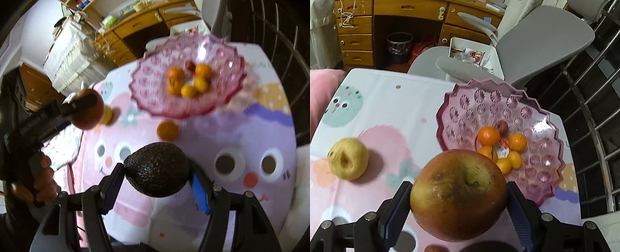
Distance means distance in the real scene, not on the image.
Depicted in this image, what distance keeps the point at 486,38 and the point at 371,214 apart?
1.10m

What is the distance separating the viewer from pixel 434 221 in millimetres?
81

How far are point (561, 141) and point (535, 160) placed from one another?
0.07 metres

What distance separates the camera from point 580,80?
0.55 m

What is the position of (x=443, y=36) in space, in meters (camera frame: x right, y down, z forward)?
(-0.133, -0.594, 0.964)

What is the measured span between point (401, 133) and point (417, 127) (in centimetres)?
3.4

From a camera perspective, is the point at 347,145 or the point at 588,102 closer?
the point at 347,145

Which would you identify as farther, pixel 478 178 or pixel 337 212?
pixel 337 212

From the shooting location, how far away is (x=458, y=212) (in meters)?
0.08

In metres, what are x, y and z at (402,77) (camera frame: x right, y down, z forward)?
(-0.153, -0.123, 0.376)

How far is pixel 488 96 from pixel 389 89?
229mm

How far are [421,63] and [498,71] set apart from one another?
0.36 metres

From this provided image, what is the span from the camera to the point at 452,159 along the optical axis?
0.331 ft

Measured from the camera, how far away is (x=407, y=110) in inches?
12.93

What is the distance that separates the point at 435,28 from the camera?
1.24 meters

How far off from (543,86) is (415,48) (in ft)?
3.50

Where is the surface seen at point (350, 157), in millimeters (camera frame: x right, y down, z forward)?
(-167, 42, 194)

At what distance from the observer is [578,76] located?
0.56 metres

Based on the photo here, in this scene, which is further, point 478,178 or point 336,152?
point 336,152

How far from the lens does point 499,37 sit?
2.677ft

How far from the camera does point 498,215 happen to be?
0.302 feet

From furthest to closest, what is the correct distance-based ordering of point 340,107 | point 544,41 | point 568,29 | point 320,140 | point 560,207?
1. point 544,41
2. point 568,29
3. point 560,207
4. point 340,107
5. point 320,140

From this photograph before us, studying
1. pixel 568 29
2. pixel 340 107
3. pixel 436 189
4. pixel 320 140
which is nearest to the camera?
pixel 436 189
